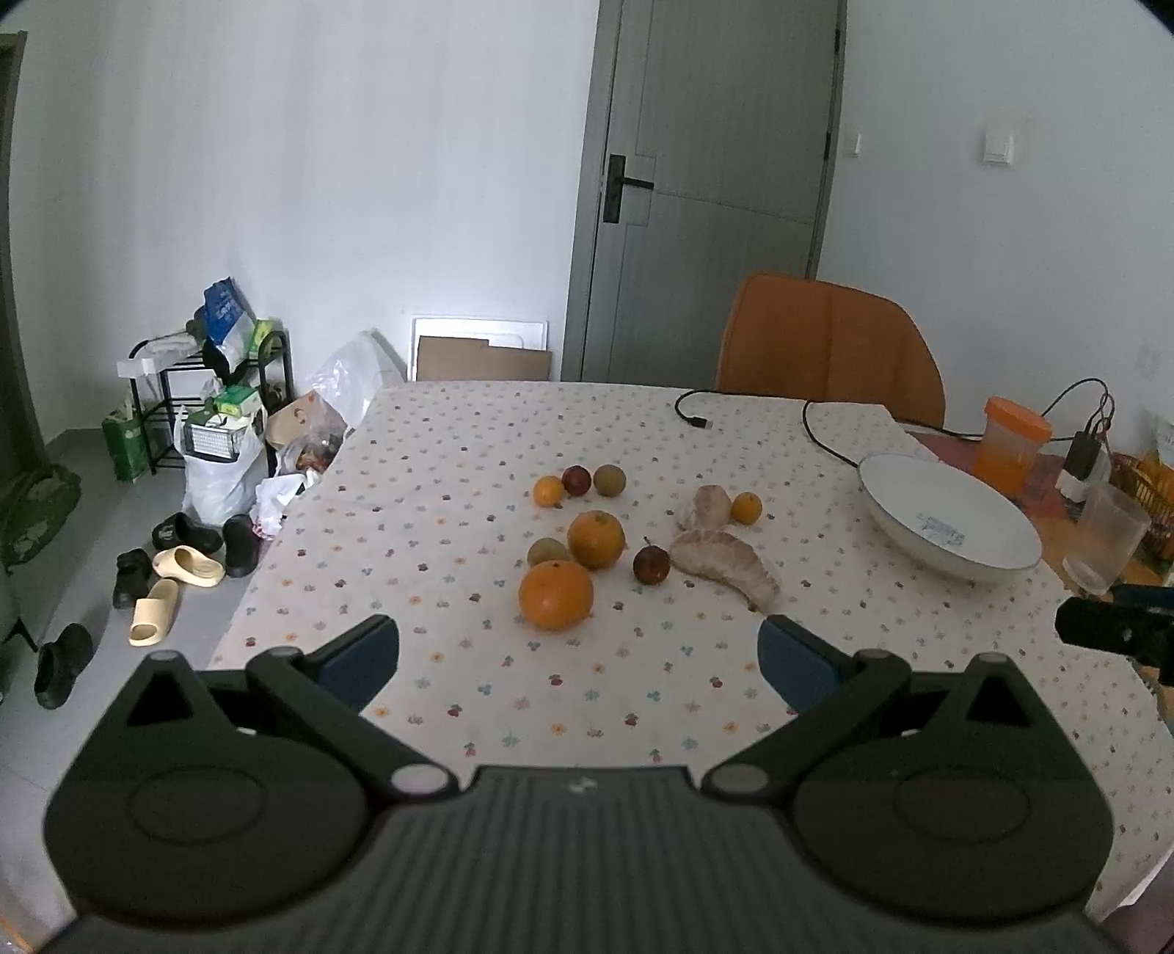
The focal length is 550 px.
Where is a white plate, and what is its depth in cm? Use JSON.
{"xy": [955, 525], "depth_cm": 46.7}
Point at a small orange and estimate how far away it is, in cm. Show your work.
Pixel: (556, 594)
Edge pixels: (518, 595), (593, 595)
Size in the image = 593 - 518 = 75 px
Real size: about 4.5 cm
Depth = focal length * real size / size in the image = 550 * 4.5 / 75 = 33.0 cm
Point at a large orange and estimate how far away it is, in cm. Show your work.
Pixel: (596, 541)
Edge pixels: (596, 510), (596, 569)
Size in the image = 569 - 510 = 59 px
Real size: about 4.0 cm
Depth = focal length * real size / size in the image = 550 * 4.0 / 59 = 37.3 cm
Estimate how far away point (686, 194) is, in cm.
164.8
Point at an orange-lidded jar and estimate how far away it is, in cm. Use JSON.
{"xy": [1017, 432], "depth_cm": 52.1}
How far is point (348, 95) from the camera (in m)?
1.351
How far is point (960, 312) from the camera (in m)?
1.103
